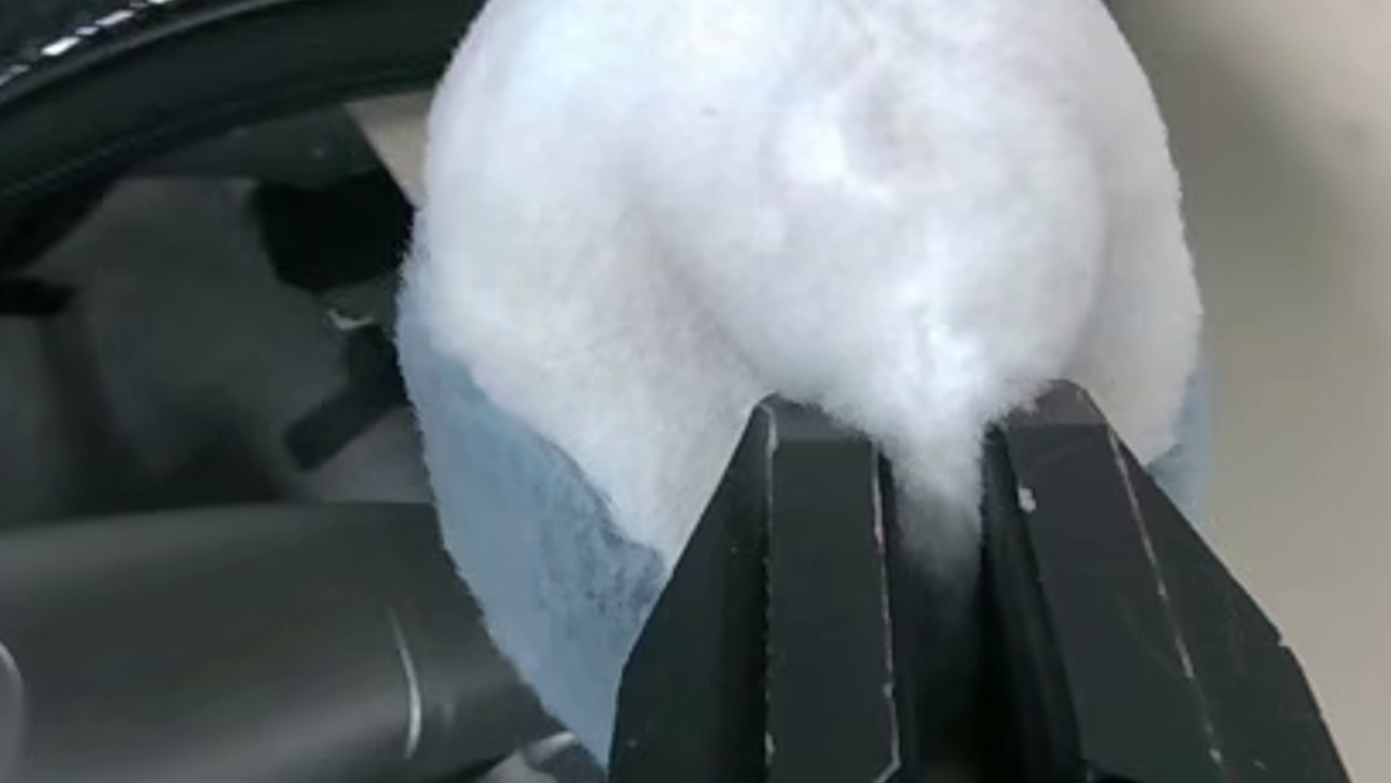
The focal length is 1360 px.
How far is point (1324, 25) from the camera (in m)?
0.180
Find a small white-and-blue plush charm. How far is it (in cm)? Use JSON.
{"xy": [801, 128], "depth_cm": 8.9}
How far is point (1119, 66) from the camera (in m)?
0.100
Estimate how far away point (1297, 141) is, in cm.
17.7
